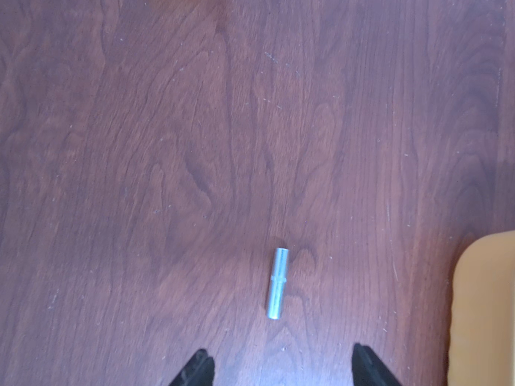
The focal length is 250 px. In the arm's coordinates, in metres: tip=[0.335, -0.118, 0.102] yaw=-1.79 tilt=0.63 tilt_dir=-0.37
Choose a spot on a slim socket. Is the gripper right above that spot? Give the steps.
Slim socket: pixel (278, 284)
Where the gripper would land: (274, 303)
Gap right in the picture ≈ 0.003 m
Gap up in the picture ≈ 0.012 m
Picture right, in the arm's axes = (cos(yaw), sin(yaw)) = (cos(-1.79), sin(-1.79)) = (-0.217, -0.976)
Picture up, in the arm's axes = (-sin(yaw), cos(yaw)) = (0.976, -0.217)
Move = gap right * picture right + gap up * picture up = 0.003 * (-0.217, -0.976) + 0.012 * (0.976, -0.217) = (0.011, -0.006) m
Target = tip + move = (0.335, -0.118) + (0.011, -0.006) = (0.346, -0.124) m
Distance to move = sqrt(0.011^2 + (-0.006)^2) = 0.013 m
Lined up (within 0.02 m)? 0.013 < 0.02, so yes
